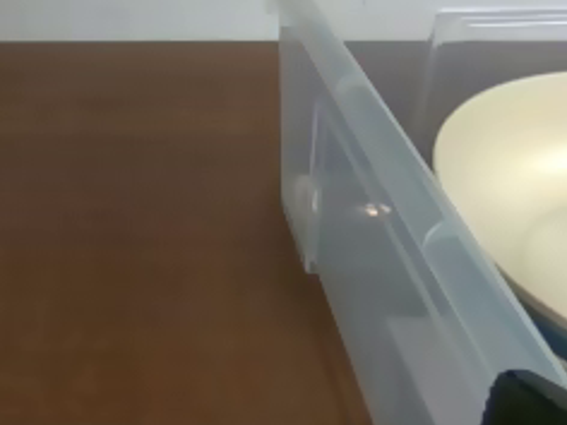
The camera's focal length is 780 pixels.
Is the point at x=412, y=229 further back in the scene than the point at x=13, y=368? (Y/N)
N
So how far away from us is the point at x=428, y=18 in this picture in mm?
419 millimetres
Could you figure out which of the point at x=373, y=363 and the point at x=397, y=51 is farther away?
the point at x=397, y=51
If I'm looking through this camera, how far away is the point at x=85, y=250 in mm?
390 millimetres
